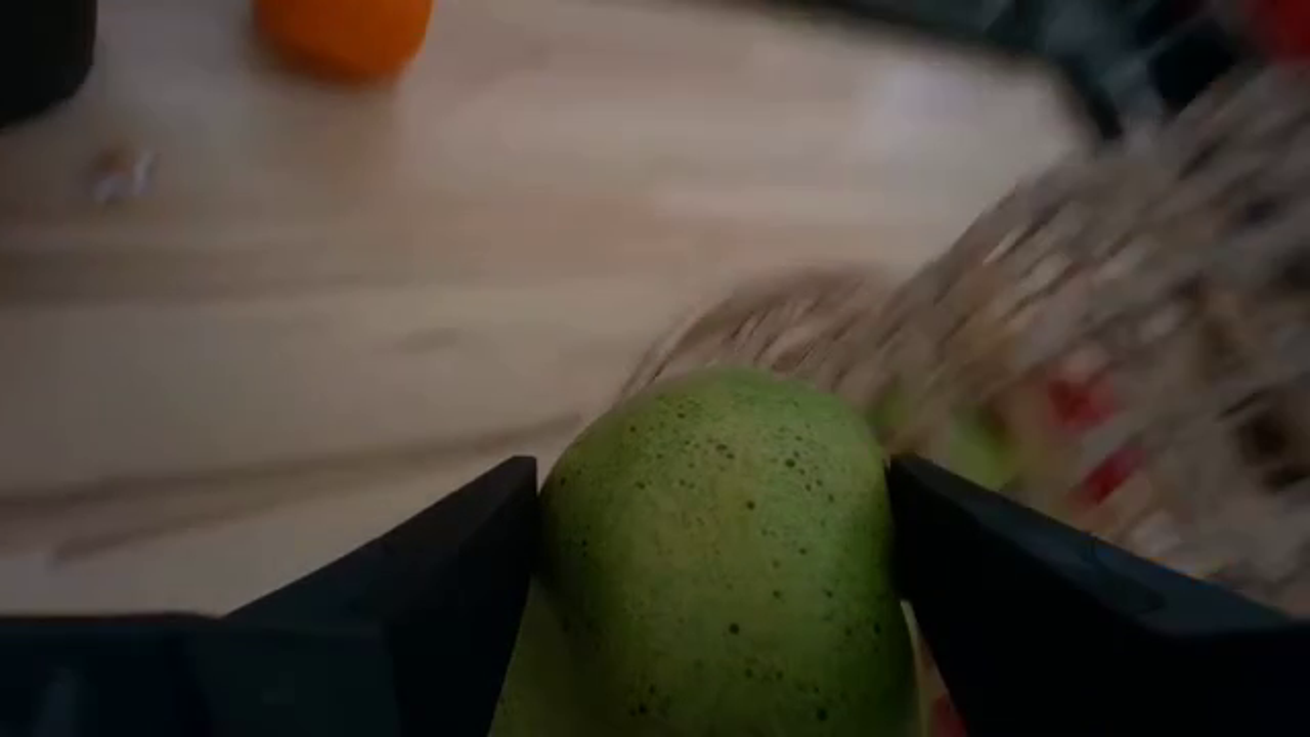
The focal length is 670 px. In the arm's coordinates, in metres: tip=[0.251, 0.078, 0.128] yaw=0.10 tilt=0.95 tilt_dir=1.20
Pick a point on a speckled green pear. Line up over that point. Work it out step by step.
Speckled green pear: pixel (717, 553)
Where the gripper would land: (721, 491)
Gap right in the picture: about -0.014 m
Gap up in the picture: about -0.015 m
Picture right, in the arm's axes = (cos(yaw), sin(yaw)) = (cos(0.10), sin(0.10)) = (0.995, 0.100)
Picture up, in the arm's axes = (-sin(yaw), cos(yaw)) = (-0.100, 0.995)
Move = gap right * picture right + gap up * picture up = -0.014 * (0.995, 0.100) + (-0.015) * (-0.100, 0.995) = (-0.012, -0.016) m
Goal = tip + move = (0.251, 0.078) + (-0.012, -0.016) = (0.239, 0.062) m
Length of the move = sqrt((-0.012)^2 + (-0.016)^2) = 0.02000 m
Lined up before moving (within 0.02 m)? 0.02000 >= 0.02, so no
